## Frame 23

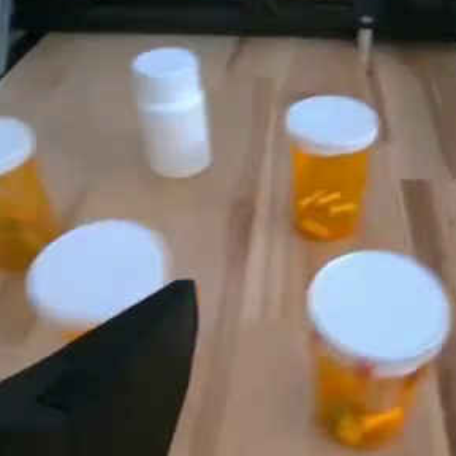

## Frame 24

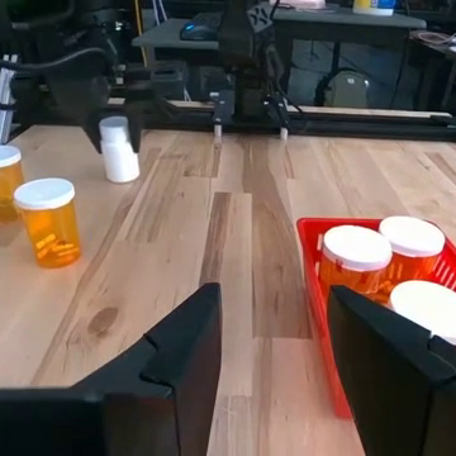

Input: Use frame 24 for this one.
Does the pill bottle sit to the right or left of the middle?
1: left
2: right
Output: 1
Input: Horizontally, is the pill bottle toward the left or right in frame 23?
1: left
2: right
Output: 2
